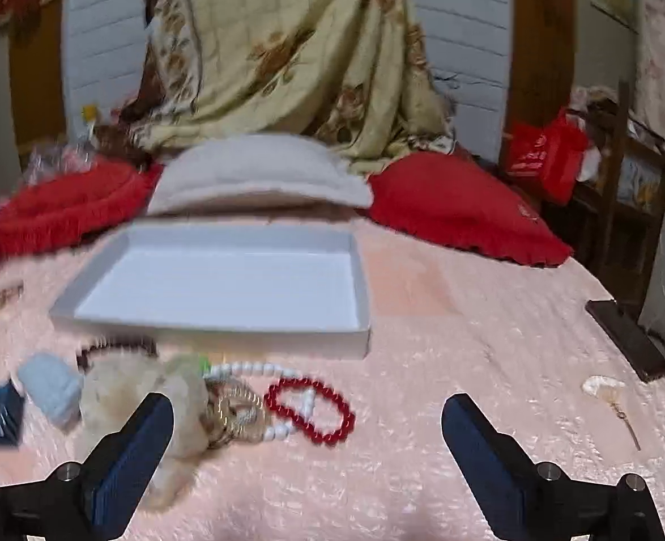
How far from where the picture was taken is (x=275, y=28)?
0.887 m

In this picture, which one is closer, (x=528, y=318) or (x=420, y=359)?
(x=420, y=359)

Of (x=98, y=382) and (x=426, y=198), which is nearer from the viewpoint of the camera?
(x=98, y=382)

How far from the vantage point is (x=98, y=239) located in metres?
0.464

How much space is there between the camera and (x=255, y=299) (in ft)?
1.224

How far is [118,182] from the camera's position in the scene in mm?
513

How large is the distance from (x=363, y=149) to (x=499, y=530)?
1.114 metres

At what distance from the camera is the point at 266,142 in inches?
23.86

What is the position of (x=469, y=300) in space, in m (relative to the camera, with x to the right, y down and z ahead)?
(0.166, 0.033, 0.401)

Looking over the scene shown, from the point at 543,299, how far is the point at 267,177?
17.83 inches

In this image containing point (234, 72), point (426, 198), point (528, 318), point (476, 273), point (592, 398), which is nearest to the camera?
point (592, 398)

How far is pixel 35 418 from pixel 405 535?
11.98 inches

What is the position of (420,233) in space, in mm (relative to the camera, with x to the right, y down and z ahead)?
(139, -60, 543)

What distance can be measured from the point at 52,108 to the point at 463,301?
1.594 metres

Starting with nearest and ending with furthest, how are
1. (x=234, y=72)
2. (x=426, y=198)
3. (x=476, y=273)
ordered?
(x=476, y=273), (x=426, y=198), (x=234, y=72)

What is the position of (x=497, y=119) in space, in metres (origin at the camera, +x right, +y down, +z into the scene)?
(0.666, -0.612, 1.199)

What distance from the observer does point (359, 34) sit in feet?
2.978

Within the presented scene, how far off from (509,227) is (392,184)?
22.2cm

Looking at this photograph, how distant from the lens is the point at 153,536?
0.478 feet

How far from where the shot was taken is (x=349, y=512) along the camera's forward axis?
180 mm

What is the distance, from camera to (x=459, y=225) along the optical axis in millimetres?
536

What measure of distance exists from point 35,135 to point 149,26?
29.36 inches

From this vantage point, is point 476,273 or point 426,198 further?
point 426,198
